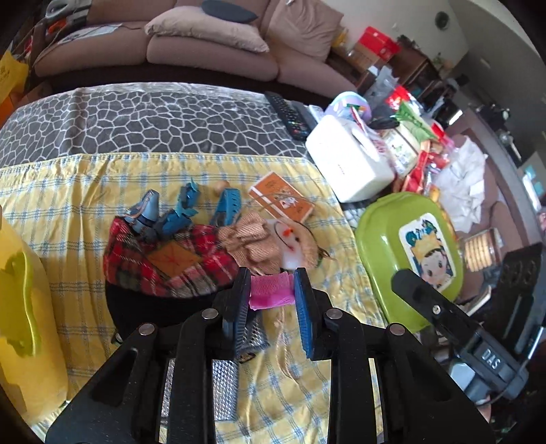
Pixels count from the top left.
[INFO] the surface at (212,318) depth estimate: 3 inches
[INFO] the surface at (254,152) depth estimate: 14 inches
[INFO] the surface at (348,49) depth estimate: 55 inches
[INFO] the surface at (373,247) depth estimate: 13 inches
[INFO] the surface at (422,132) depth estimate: 17 inches
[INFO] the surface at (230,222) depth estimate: 9 inches
